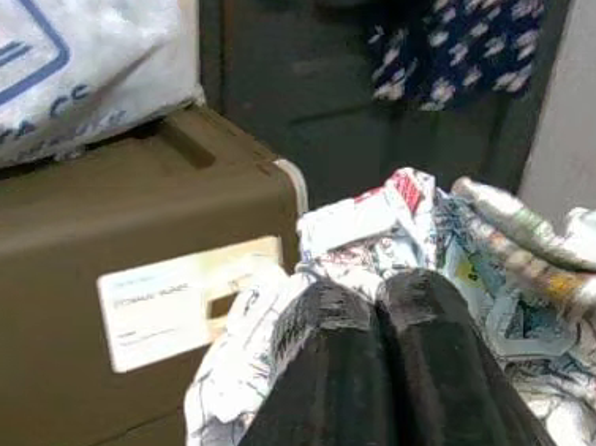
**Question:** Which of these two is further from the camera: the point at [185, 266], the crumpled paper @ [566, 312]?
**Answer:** point at [185, 266]

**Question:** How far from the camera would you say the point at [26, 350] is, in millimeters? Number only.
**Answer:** 283

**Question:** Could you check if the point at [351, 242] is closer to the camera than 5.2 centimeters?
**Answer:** no

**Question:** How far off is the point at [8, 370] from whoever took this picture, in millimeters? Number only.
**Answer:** 281

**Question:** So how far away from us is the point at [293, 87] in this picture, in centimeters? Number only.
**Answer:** 91.9

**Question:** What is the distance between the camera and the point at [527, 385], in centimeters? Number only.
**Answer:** 10.2

